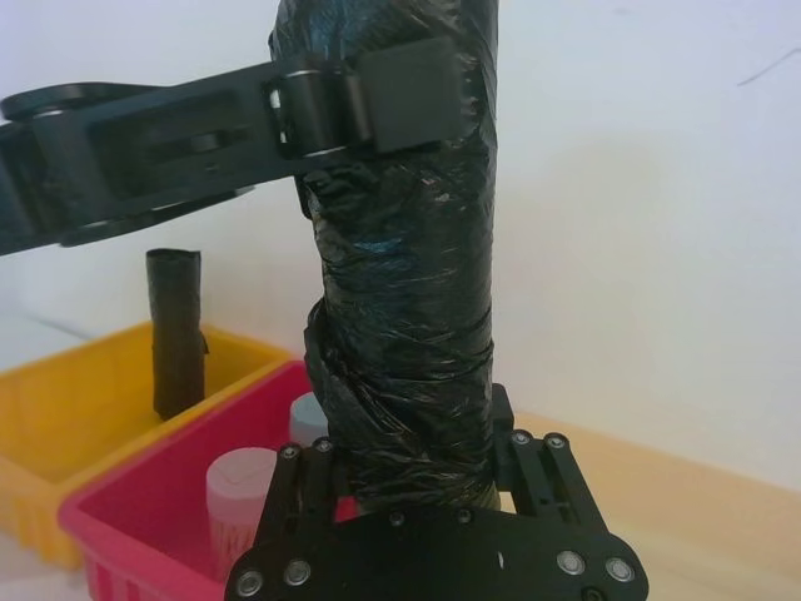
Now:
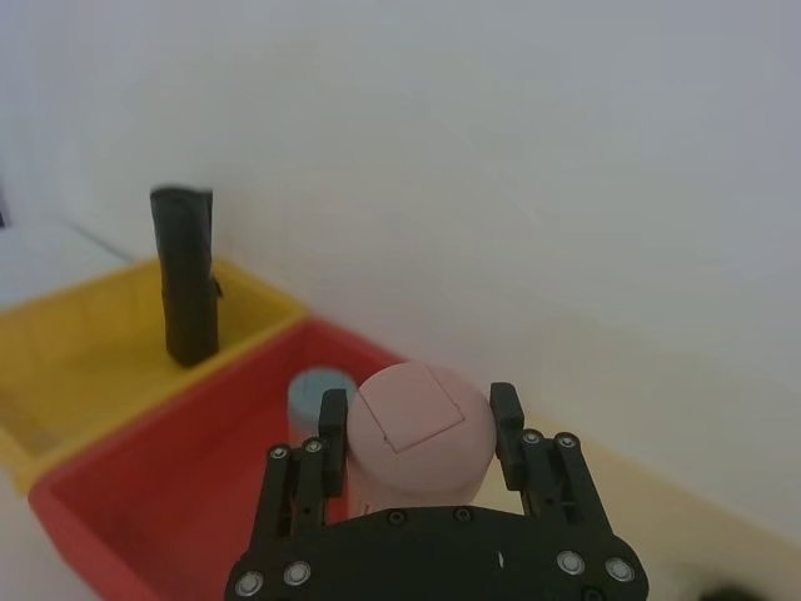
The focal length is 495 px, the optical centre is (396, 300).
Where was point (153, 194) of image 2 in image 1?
[148, 253]
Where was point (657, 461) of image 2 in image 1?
[615, 429]
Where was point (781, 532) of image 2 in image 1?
[721, 464]
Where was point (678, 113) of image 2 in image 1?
[577, 143]
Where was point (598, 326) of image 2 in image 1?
[548, 318]
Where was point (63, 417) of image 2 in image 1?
[53, 476]
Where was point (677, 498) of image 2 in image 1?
[638, 455]
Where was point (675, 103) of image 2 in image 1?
[573, 136]
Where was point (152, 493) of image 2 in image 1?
[161, 527]
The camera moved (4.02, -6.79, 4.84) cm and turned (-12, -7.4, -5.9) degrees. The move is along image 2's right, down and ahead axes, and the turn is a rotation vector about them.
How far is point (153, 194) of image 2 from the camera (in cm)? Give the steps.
In image 1: (148, 253)
Lens distortion: small
Corrected for the turn = (148, 253) rotated by (12, 7.4, 5.9) degrees = (225, 128)
Shift in x = 225 - 153 = 72 px
Pixels from centre = 225 - 396 = -171 px
Depth = (focal length * move right - pixels from centre * move ahead) / shift = (495 * 4.02 - (-171) * 4.84) / 72 = (1989.9 - (-827.64)) / 72 = 2817.54 / 72 = 39.1 cm
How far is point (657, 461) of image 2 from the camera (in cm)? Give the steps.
In image 1: (615, 429)
Lens distortion: small
Corrected for the turn = (615, 429) rotated by (12, 7.4, 5.9) degrees = (676, 353)
Shift in y = 353 - 461 = -108 px
Pixels from centre = 353 - 300 = 53 px
Depth = (focal length * move down - pixels from centre * move ahead) / shift = (495 * (-6.79) - 53 * 4.84) / (-108) = (-3361.05 - 256.52) / (-108) = -3617.57 / (-108) = 33.5 cm
